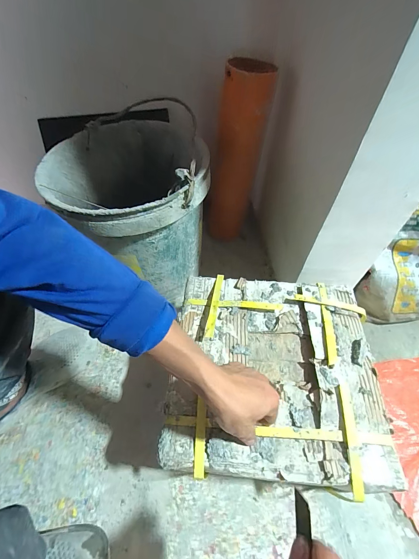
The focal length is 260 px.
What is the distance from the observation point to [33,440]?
0.50 meters

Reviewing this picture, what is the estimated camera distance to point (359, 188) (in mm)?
395

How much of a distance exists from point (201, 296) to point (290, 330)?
168 mm

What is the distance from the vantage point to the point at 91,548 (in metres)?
0.38

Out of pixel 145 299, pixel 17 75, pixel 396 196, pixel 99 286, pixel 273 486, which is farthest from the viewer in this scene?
pixel 17 75

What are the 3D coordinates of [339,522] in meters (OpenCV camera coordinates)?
(0.205, 0.382, 0.425)

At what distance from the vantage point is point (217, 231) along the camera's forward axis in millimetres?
843

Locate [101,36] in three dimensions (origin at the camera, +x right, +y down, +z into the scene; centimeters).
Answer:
(-17.4, -38.8, 41.7)

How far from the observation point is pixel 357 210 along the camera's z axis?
0.43m

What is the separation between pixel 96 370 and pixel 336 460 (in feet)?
1.54

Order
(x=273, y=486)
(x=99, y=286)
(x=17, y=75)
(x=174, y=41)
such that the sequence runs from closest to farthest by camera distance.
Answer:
(x=99, y=286) < (x=174, y=41) < (x=273, y=486) < (x=17, y=75)

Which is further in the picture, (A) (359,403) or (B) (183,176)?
(B) (183,176)

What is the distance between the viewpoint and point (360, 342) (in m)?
0.42

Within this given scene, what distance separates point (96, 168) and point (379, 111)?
0.54 meters

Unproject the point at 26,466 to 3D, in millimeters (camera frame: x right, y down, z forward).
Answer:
(-325, 331, 472)

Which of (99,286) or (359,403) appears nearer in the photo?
(99,286)

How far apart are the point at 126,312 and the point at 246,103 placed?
533 millimetres

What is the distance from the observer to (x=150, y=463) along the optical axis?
0.47 metres

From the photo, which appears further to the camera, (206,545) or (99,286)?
(206,545)

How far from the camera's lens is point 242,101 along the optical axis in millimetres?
551

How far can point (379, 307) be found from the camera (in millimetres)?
660

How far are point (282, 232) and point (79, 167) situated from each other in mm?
527

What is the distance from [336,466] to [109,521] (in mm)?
368
